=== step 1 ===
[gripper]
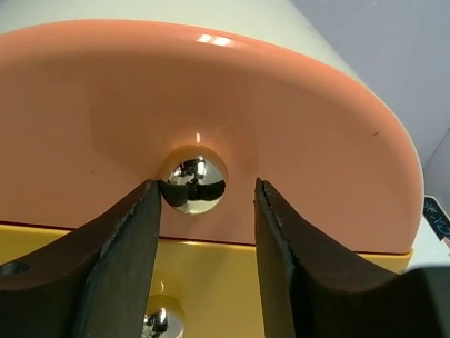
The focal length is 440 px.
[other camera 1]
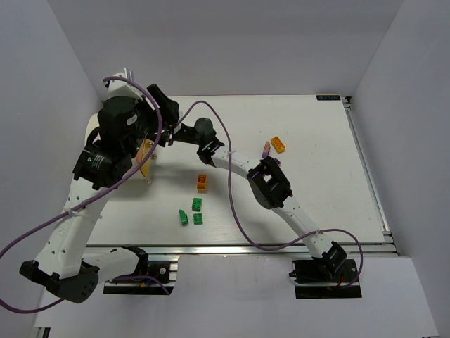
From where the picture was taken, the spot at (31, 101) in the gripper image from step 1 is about 13 cm away.
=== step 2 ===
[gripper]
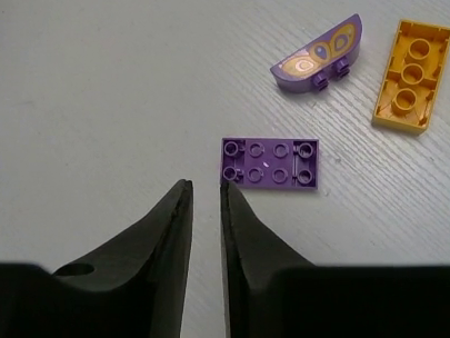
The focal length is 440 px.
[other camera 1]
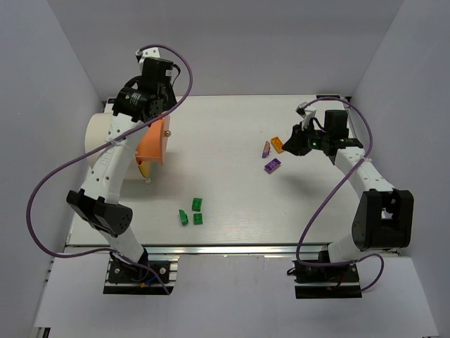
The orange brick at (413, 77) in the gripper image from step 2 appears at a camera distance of 27 cm.
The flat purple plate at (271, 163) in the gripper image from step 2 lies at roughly 28 cm from the camera.
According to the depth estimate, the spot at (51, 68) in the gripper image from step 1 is 12 cm from the camera.
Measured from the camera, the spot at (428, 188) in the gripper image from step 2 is 27 cm away.
